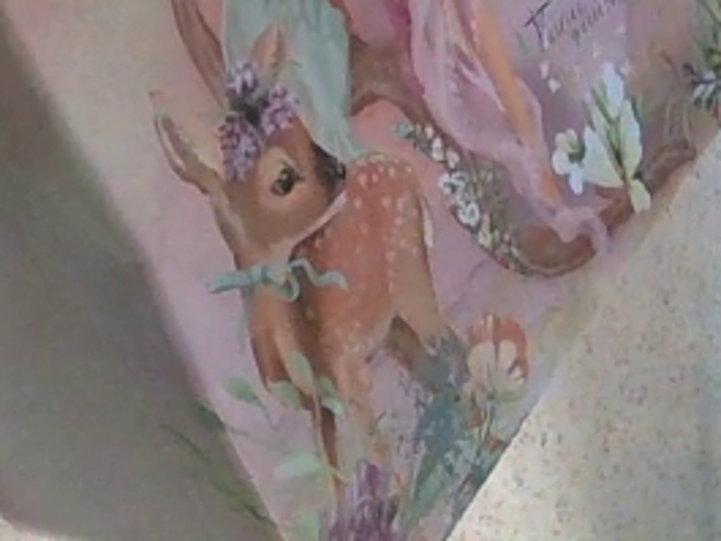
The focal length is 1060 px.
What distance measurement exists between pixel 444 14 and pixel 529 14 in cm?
2.9

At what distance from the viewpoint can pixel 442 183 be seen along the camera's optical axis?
0.182m

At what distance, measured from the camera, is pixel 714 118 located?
26.7 cm

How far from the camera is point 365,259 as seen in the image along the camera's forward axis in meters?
0.166

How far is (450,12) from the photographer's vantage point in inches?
7.32

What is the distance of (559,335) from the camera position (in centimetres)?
20.7

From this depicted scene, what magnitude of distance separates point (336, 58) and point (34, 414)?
3.02 inches

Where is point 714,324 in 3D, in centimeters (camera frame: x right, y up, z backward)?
(14.8, -2.2, -46.8)

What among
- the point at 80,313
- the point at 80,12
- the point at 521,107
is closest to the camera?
the point at 80,12

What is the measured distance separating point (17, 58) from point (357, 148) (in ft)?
0.194

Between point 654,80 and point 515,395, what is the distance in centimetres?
9.2

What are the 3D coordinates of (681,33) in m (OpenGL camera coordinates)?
(0.077, 0.057, -0.257)

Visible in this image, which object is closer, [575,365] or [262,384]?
[262,384]

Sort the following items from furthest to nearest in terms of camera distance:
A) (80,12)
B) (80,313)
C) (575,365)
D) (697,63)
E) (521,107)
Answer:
(575,365) → (697,63) → (521,107) → (80,313) → (80,12)

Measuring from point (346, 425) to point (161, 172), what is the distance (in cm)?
5.0

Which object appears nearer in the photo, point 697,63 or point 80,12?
point 80,12

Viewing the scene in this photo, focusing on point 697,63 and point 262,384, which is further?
point 697,63

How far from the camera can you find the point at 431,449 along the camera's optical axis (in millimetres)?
176

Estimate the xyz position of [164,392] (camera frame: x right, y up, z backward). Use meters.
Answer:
(-0.027, -0.016, -0.145)

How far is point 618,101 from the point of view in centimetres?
23.3

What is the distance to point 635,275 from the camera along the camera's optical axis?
41.8cm

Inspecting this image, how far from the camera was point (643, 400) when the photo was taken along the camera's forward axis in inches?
16.44

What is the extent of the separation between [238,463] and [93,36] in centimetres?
6.0
